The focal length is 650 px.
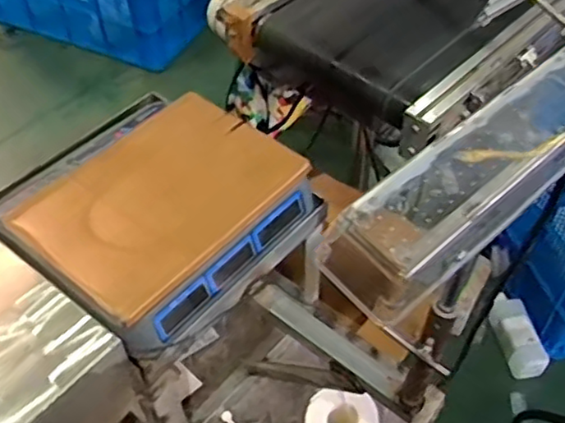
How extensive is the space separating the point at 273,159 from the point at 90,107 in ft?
5.06

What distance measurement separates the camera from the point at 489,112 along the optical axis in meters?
0.46

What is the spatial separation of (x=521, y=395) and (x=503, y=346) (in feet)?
0.44

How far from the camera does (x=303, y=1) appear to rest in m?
1.03

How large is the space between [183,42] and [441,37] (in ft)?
5.14

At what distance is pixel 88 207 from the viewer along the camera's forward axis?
2.598ft

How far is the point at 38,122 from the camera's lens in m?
2.21

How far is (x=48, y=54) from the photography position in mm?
2478

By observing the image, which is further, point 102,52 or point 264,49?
point 102,52

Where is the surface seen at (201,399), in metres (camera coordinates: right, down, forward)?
(-0.130, 0.303, 1.055)

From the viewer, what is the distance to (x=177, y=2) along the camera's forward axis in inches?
93.24

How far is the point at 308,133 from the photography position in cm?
220.3

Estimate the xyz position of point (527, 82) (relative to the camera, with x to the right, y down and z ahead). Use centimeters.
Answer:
(18.6, -9.8, 48.5)

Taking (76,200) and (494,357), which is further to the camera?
(494,357)

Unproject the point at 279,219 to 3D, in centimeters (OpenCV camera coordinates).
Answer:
(-0.4, 1.1, 86.2)

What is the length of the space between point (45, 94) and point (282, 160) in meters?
1.83

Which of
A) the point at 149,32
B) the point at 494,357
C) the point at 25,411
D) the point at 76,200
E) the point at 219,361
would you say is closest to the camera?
the point at 25,411

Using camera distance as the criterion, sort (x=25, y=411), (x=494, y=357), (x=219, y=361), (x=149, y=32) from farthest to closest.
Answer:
1. (x=149, y=32)
2. (x=494, y=357)
3. (x=219, y=361)
4. (x=25, y=411)

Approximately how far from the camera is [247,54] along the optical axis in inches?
41.66

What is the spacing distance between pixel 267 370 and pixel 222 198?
0.30 meters

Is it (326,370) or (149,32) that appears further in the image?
(149,32)

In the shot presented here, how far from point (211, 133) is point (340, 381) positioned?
0.36m

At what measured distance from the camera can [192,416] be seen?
3.399 ft
